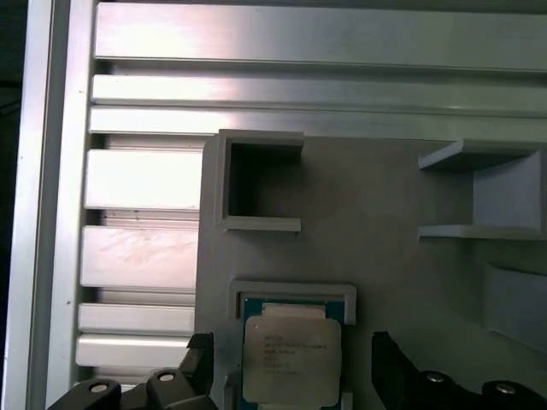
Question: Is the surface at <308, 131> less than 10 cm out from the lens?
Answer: No

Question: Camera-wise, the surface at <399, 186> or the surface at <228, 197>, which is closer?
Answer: The surface at <228, 197>

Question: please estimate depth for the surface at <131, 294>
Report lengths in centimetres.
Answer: 17.5 cm

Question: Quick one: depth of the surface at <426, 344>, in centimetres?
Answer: 16.4 cm

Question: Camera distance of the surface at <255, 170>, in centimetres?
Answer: 16.8 cm

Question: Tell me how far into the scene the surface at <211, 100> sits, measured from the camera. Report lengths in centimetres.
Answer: 17.9 cm

